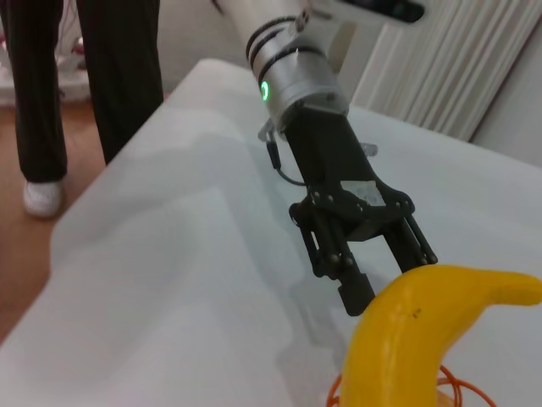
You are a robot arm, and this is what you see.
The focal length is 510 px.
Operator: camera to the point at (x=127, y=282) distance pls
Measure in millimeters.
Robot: 355
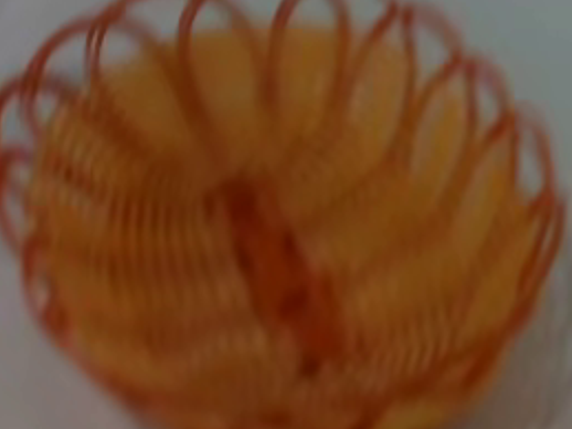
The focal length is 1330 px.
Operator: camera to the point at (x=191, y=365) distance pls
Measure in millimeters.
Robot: 315
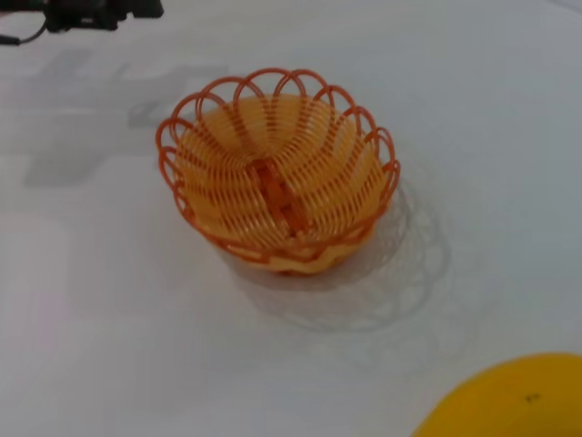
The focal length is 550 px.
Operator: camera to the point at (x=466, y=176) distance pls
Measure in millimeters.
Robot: 349
